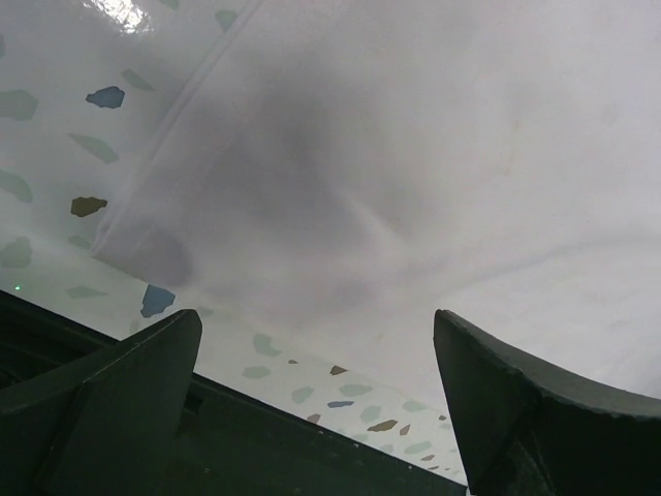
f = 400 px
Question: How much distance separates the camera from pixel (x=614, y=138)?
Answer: The camera depth at pixel (x=614, y=138) is 17.1 centimetres.

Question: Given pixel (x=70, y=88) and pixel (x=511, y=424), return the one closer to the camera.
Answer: Between pixel (x=70, y=88) and pixel (x=511, y=424), the one more in the foreground is pixel (x=511, y=424).

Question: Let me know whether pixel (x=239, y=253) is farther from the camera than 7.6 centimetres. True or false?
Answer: true

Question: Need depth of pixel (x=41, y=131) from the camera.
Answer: Relative to the camera, pixel (x=41, y=131) sits at a depth of 12.6 centimetres.

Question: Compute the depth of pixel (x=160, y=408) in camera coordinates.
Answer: Pixel (x=160, y=408) sits 11.3 centimetres from the camera.

